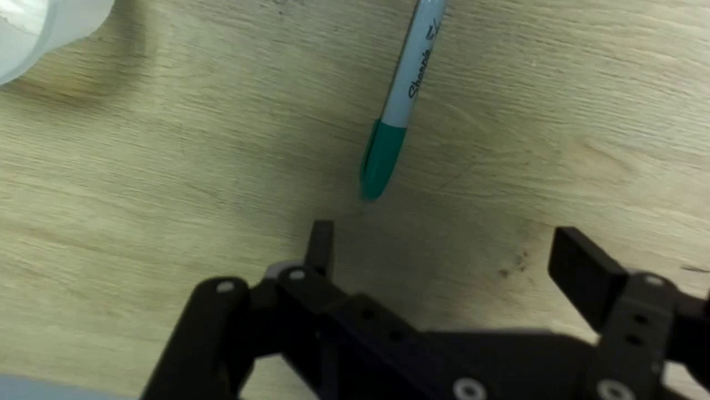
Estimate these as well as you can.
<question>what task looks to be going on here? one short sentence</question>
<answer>The gripper seems to be moving in to pick up a marker.</answer>
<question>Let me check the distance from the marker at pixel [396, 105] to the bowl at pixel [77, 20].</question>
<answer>17.1 cm.</answer>
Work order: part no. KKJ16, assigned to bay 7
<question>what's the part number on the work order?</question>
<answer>KKJ16</answer>
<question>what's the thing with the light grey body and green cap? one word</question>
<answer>Marker</answer>
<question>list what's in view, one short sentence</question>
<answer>A green-capped Sharpie marker, part of a whitish round container, a wood-grain surface and black gripper fingers are in view.</answer>
